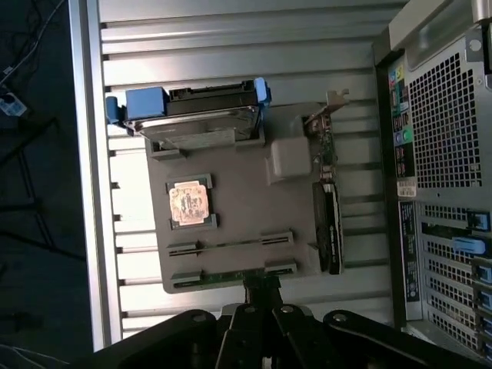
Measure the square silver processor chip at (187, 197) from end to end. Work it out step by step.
Physical size ~ 5.1 cm
Opposite edges: (186, 181), (191, 225)
Apparent size = sqrt((191 - 186)**2 + (225 - 181)**2) = 44 px
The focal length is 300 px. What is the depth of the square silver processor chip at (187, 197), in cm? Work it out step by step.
Distance = focal length * physical size / apparent size = 300 * 5.1 / 44 = 34.8 cm
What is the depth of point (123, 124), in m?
0.226
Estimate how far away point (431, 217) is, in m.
0.325
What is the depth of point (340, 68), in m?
0.373
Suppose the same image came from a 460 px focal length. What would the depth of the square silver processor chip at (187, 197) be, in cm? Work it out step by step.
Distance = focal length * physical size / apparent size = 460 * 5.1 / 44 = 53.3 cm
